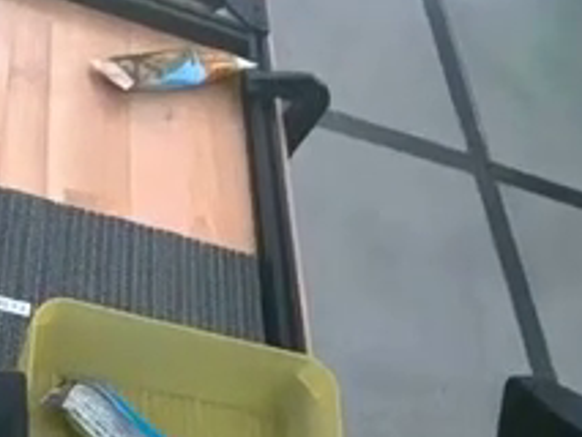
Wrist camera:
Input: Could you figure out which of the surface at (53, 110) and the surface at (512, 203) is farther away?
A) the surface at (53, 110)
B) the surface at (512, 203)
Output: B
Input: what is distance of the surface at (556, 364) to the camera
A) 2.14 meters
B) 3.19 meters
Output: A
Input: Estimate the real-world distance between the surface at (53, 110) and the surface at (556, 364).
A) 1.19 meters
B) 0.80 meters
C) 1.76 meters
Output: C
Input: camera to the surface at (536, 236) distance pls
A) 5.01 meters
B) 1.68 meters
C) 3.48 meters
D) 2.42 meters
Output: D
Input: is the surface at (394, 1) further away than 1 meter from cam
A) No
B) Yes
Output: B
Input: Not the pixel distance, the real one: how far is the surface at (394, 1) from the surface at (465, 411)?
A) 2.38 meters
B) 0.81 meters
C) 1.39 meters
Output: C
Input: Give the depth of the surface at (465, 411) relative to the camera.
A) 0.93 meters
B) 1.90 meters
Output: B
